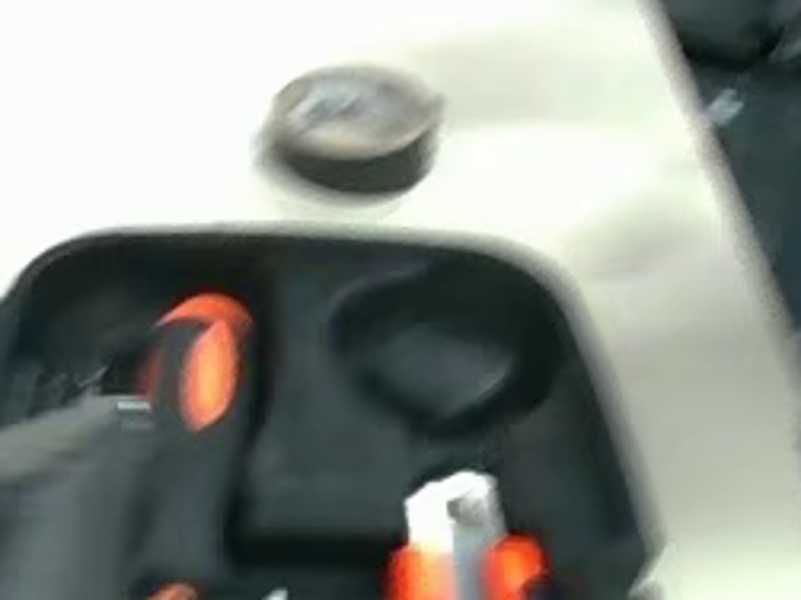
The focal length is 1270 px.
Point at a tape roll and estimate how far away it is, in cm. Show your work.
Location: (355, 126)
Opposite edges: (266, 132), (435, 132)
Size in pixels = 435 − 266 = 169 px
True size ≈ 5.2 cm
Distance = focal length × true size ÷ size in pixels = 1270 × 5.2 ÷ 169 = 39.1 cm
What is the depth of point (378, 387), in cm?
29.9
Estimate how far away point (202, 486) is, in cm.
26.7
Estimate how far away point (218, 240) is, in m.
0.321
